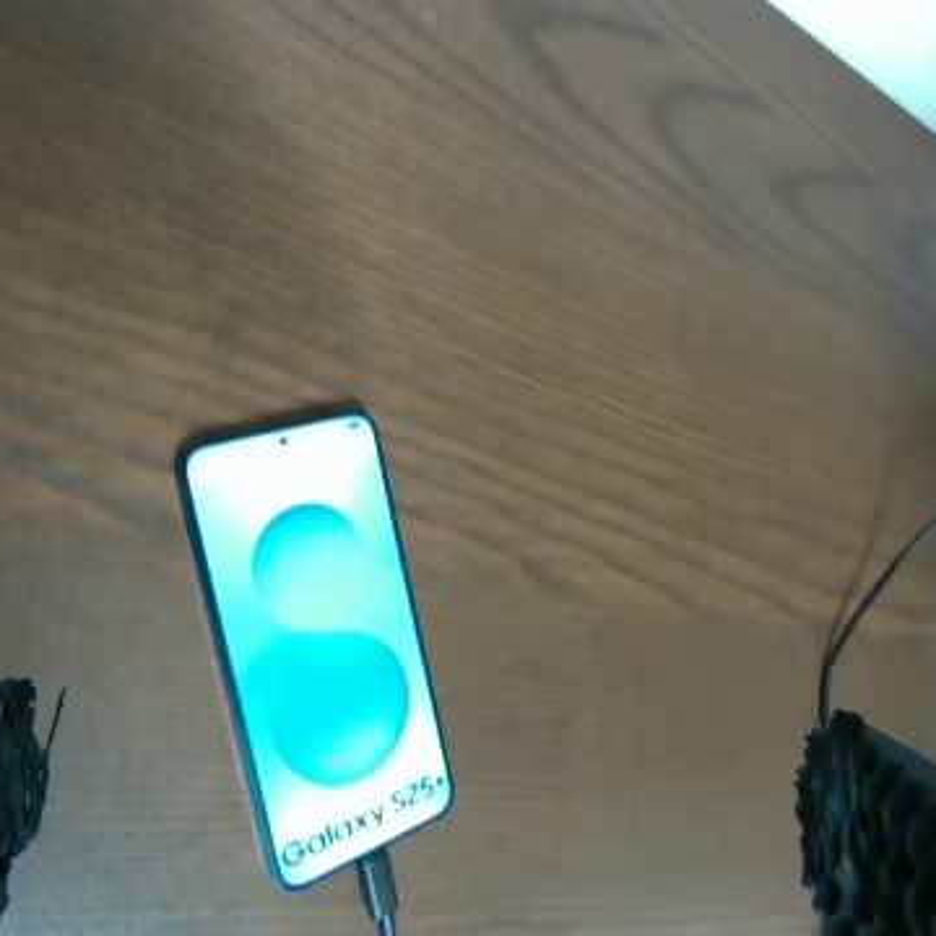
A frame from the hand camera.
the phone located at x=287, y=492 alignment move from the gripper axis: 4.7cm left and 6.4cm down
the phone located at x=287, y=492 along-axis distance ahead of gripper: 18.9cm
